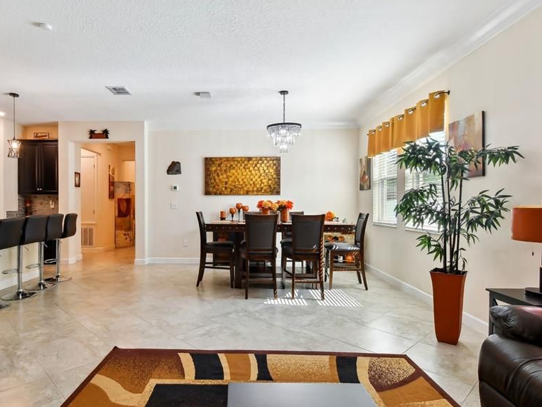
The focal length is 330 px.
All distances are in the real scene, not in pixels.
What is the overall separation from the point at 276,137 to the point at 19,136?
5.22 metres

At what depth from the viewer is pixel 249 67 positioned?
3.68 metres

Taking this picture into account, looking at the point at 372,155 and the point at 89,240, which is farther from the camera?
the point at 89,240

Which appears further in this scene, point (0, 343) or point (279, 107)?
point (279, 107)

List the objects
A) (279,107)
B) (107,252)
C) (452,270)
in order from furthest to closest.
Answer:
(107,252) → (279,107) → (452,270)

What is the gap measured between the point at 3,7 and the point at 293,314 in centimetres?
369

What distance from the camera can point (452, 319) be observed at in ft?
9.02

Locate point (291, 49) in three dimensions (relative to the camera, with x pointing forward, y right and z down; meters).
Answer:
(3.27, 0.18, -1.52)

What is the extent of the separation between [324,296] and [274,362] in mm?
1945

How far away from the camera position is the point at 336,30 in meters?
2.95

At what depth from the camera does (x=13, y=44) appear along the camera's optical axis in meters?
2.88

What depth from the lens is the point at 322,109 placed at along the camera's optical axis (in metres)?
5.43

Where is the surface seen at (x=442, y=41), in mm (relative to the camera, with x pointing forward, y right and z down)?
(3253, 1573, -1503)

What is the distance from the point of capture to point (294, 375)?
2.13 metres

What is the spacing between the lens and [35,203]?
20.0 ft

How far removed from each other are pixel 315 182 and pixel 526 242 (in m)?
3.86

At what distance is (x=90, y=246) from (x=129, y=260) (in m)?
1.81

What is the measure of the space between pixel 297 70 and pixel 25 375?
3752 millimetres

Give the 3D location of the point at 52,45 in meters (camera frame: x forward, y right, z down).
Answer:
(2.95, -2.13, -1.53)

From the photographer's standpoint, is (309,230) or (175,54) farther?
(309,230)

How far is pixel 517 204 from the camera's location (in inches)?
107

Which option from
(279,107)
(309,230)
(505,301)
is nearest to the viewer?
(505,301)

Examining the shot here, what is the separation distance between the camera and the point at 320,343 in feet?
8.88
